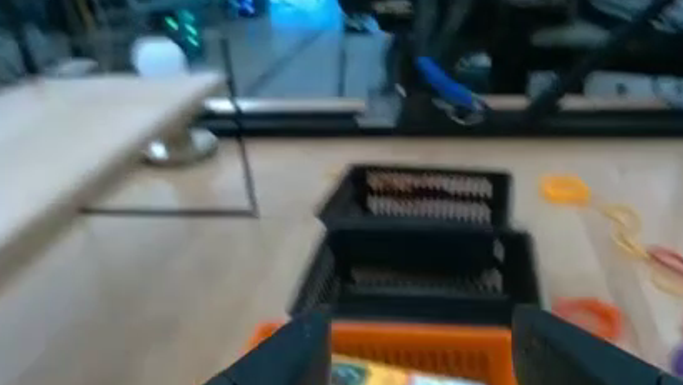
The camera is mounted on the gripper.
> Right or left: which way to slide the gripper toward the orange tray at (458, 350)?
Right
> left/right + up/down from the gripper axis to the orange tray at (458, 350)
Right by 1.6 inches; down by 4.4 inches
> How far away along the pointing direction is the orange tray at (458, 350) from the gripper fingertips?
6.5 inches
